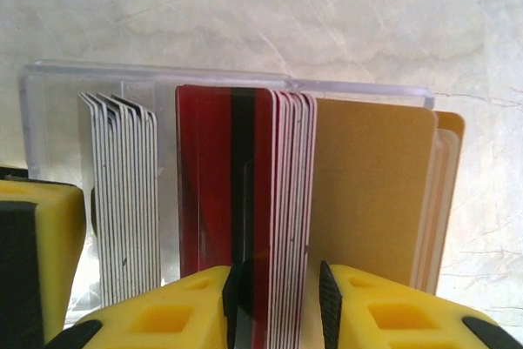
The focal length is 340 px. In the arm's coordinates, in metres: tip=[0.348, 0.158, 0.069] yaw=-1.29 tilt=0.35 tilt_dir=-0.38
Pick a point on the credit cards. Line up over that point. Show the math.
Credit cards: at (208, 179)
Where the gripper would land: (279, 283)
Gap right in the image ≈ -0.018 m
Gap up in the image ≈ 0.028 m
Image right, in the arm's axes = (cos(yaw), sin(yaw)) = (cos(-1.29), sin(-1.29)) = (0.277, -0.961)
Image up, in the arm's axes = (-sin(yaw), cos(yaw)) = (0.961, 0.277)
Move = gap right × image right + gap up × image up = -0.018 × (0.277, -0.961) + 0.028 × (0.961, 0.277) = (0.022, 0.025) m
New position = tip + move = (0.348, 0.158) + (0.022, 0.025) = (0.370, 0.183) m
Length of the move = √(0.022² + 0.025²) = 0.033 m
Lined up before moving (within 0.02 m)? 0.033 ≥ 0.02, so no
